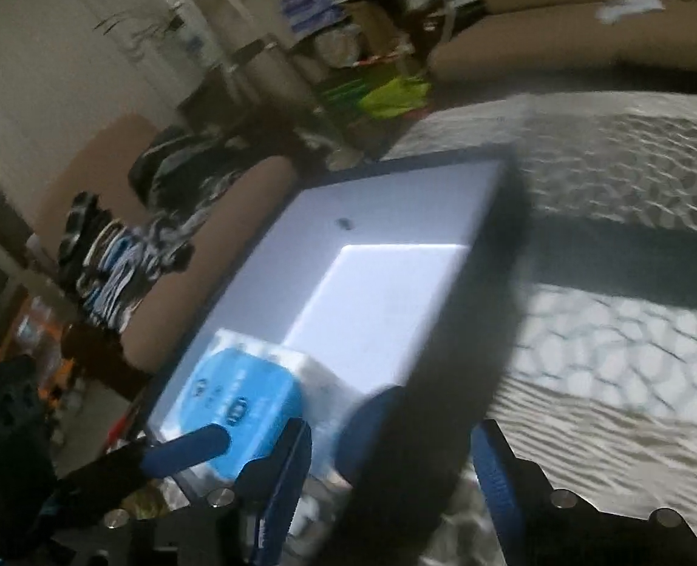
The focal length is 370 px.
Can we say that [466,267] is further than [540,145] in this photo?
No

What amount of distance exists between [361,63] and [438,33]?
15.59 inches

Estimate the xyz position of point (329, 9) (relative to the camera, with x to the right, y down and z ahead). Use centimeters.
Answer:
(-14.0, -141.0, 154.0)

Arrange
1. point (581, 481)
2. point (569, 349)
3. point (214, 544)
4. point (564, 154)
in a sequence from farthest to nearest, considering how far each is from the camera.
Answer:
point (564, 154)
point (569, 349)
point (581, 481)
point (214, 544)

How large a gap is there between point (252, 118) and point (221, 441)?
1.03 meters

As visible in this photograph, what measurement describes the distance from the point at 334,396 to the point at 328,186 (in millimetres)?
243

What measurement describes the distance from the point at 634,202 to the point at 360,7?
1812 mm

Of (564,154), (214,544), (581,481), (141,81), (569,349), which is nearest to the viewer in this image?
(214,544)

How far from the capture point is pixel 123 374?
2.618ft

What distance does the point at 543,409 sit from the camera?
23.0cm

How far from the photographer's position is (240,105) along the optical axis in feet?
4.03

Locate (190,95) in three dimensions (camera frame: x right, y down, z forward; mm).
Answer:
(-686, -809, 1352)

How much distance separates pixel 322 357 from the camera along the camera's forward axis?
0.40 meters

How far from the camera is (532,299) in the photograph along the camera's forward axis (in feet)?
0.98

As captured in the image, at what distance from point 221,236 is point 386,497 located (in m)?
0.89

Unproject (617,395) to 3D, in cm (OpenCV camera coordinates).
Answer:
(18.6, 7.4, 20.2)

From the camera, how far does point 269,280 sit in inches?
17.55

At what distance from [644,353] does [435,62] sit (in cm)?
119.3

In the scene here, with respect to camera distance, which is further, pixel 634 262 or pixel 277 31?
pixel 277 31

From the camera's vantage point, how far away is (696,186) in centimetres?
25.2

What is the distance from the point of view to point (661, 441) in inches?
6.34

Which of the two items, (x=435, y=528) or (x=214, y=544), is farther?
(x=435, y=528)

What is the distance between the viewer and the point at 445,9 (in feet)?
3.56
